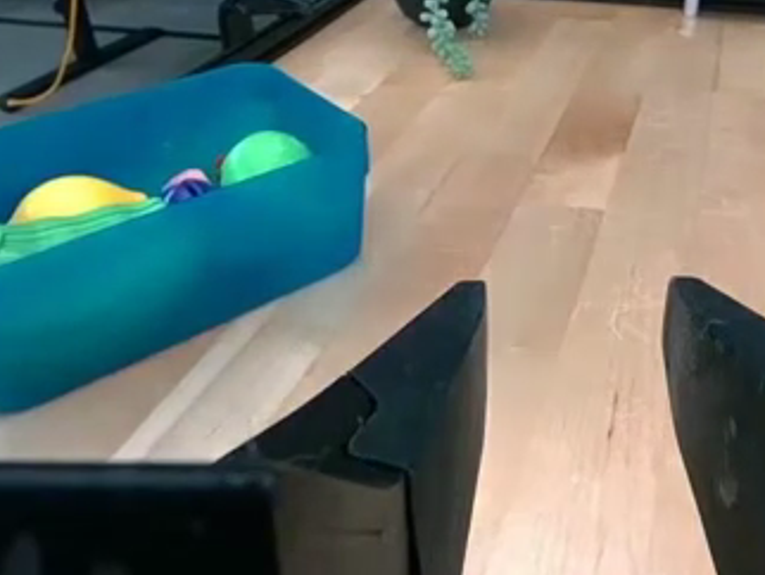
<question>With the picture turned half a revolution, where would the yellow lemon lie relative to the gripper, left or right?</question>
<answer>Right.</answer>
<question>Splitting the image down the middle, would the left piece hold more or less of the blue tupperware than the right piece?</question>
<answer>More.</answer>
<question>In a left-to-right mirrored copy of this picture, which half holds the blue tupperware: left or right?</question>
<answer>Right.</answer>
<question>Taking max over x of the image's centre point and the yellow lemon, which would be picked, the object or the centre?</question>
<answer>The centre.</answer>
